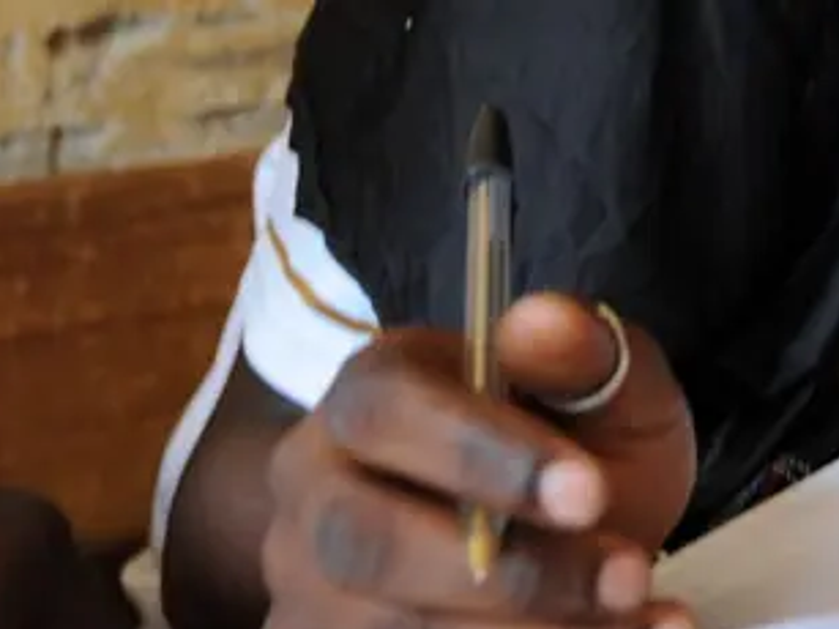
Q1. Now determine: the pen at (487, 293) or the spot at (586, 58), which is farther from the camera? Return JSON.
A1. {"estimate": "spot at (586, 58)"}

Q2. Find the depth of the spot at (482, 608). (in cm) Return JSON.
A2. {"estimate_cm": 104.0}

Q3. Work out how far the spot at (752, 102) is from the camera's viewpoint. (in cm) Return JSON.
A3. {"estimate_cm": 135.6}

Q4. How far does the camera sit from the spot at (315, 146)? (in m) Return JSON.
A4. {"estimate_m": 1.347}

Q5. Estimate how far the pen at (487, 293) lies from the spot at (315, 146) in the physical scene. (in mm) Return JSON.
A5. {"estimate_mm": 322}

